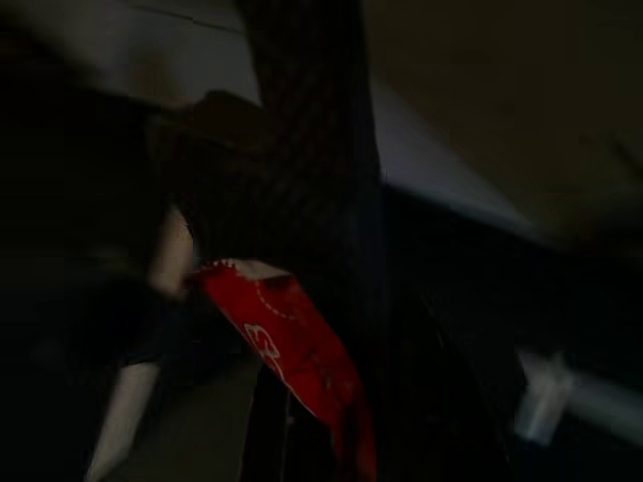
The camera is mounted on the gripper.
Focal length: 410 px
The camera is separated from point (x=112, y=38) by 852 mm.
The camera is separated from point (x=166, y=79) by 804 mm.
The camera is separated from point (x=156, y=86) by 808 mm.
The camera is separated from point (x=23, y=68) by 904 mm.
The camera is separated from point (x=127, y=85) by 828 mm.
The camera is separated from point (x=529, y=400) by 567 mm.
